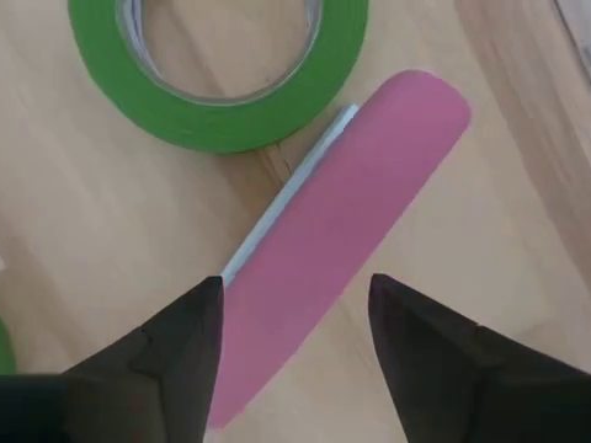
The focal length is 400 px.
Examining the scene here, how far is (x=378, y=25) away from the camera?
7.42 inches

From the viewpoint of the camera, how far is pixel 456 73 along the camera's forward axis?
0.201 m

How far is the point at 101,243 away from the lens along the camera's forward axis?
7.61 inches

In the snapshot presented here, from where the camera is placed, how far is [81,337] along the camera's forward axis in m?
0.200

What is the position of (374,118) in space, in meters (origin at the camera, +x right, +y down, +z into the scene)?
(0.023, -0.030, 0.118)

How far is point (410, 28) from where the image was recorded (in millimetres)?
191

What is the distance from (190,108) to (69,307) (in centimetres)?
12.2

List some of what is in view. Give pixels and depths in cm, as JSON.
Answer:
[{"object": "stapler", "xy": [339, 211], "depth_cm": 12.5}]

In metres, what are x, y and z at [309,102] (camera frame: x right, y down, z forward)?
(0.005, -0.049, 0.167)

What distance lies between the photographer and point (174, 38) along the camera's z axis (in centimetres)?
18.1

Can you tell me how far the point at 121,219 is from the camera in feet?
0.632

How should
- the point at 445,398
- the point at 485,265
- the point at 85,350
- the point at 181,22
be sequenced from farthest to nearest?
the point at 485,265
the point at 85,350
the point at 181,22
the point at 445,398

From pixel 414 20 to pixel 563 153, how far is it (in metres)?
0.104

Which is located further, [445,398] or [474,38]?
[474,38]

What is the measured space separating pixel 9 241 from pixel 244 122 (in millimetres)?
135

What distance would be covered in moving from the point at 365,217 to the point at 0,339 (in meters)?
0.193

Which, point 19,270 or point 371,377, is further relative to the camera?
point 371,377

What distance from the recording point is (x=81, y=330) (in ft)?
0.655
